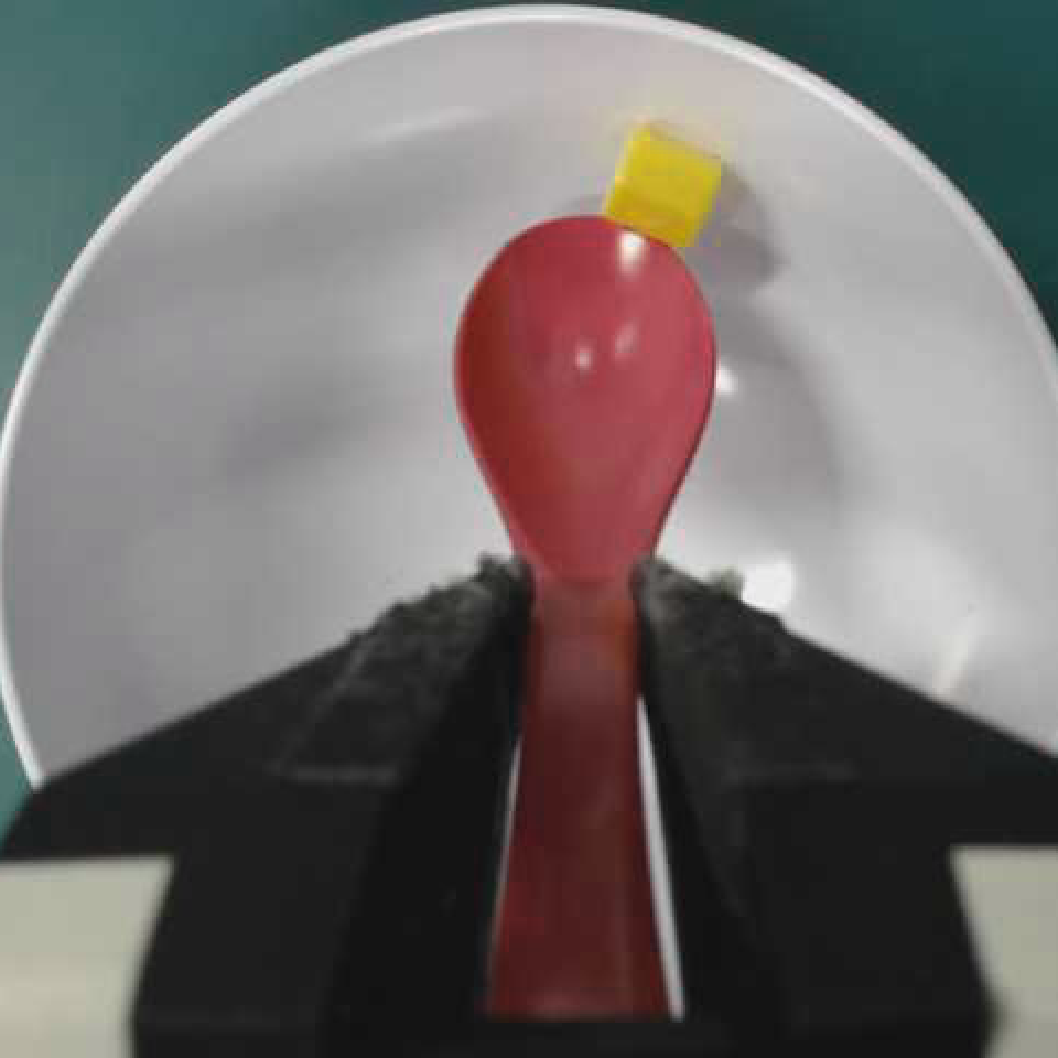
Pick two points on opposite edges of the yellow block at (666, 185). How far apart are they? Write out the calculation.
Actual size ≈ 1.7 cm
Edge pixels: (615, 166), (714, 204)
Apparent size = √((714 − 615)² + (204 − 166)²) = 106 px
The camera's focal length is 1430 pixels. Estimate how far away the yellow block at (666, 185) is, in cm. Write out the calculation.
Depth = focal length × actual size / apparent size = 1430 × 1.7 / 106 = 22.9 cm
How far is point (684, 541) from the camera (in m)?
0.263
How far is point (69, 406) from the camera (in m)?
0.215
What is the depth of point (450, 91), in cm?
22.4
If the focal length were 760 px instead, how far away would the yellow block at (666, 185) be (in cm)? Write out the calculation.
Depth = focal length × actual size / apparent size = 760 × 1.7 / 106 = 12.2 cm
